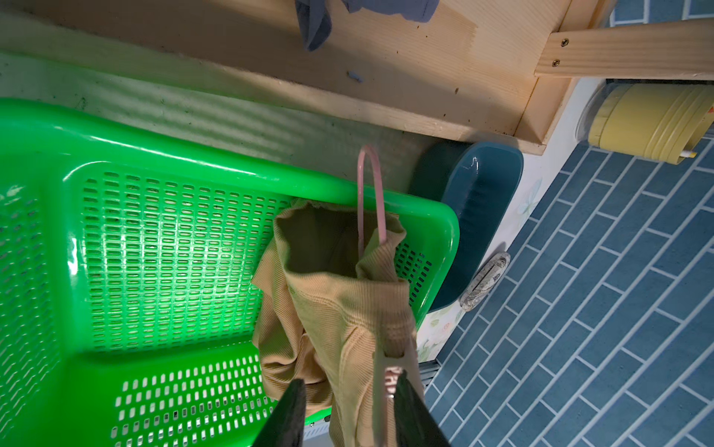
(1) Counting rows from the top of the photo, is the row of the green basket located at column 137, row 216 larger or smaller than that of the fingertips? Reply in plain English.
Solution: The row number is smaller for the green basket located at column 137, row 216.
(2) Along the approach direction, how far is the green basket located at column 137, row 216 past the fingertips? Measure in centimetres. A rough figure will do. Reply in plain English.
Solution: The gripper's remaining advance to be level with the green basket located at column 137, row 216 is 12 cm.
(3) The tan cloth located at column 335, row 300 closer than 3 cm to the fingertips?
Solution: no
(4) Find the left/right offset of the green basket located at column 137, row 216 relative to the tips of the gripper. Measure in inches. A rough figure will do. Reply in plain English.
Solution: The left/right gap between the gripper fingers and the green basket located at column 137, row 216 measures 7 in to the left.
